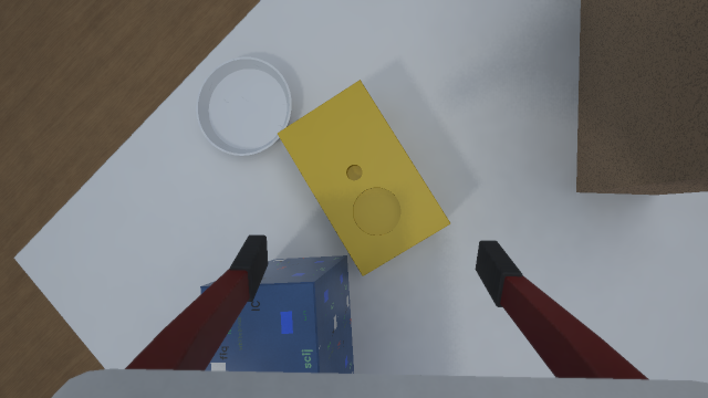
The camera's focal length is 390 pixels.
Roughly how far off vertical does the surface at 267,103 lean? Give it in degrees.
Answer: 90
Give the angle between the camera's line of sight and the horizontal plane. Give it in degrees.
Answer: 83
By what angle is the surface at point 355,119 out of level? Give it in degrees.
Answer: 0
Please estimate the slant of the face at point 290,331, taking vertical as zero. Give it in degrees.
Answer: 90
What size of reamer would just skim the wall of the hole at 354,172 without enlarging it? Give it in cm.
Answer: 1.1
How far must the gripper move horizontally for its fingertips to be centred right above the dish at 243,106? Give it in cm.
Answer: 14.9
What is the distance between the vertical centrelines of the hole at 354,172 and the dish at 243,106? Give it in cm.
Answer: 10.7
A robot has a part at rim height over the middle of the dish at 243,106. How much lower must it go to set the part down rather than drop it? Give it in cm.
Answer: 0.9
